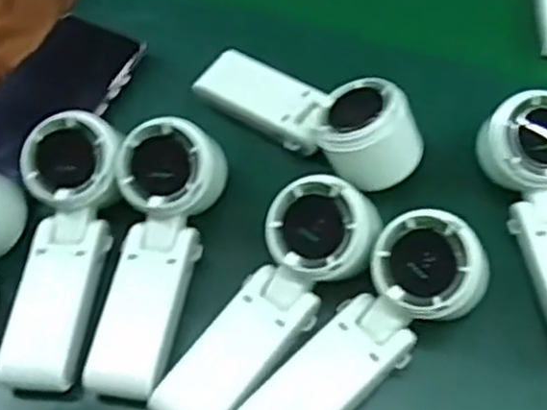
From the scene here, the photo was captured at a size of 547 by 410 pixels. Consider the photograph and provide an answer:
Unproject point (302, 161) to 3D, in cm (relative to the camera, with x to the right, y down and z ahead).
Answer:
(2.0, -2.9, 47.1)

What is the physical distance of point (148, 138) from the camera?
0.428 meters

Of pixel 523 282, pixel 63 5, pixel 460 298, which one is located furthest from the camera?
pixel 63 5

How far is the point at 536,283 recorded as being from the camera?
16.08 inches

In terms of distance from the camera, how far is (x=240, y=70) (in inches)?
19.47

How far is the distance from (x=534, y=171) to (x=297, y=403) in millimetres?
192

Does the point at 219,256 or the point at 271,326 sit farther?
the point at 219,256

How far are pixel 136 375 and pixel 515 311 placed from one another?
8.74 inches

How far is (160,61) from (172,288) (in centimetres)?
18.8

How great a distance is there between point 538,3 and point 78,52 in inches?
13.92

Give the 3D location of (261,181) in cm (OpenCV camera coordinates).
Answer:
(-0.8, -1.5, 46.6)

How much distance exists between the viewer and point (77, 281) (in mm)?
423

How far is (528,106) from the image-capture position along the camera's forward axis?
413 mm

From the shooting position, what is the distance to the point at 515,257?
42.4cm

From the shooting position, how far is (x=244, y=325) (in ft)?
1.314

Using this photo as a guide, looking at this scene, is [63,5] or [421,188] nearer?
[421,188]

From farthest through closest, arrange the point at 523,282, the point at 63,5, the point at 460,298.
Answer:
the point at 63,5 → the point at 523,282 → the point at 460,298

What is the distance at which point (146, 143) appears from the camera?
1.404ft

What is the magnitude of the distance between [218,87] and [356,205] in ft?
0.510

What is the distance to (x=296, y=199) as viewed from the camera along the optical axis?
401 mm

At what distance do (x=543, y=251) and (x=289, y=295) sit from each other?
0.151 meters

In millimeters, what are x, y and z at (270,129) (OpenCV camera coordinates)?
(-2, -52, 475)

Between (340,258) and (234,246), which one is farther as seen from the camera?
(234,246)
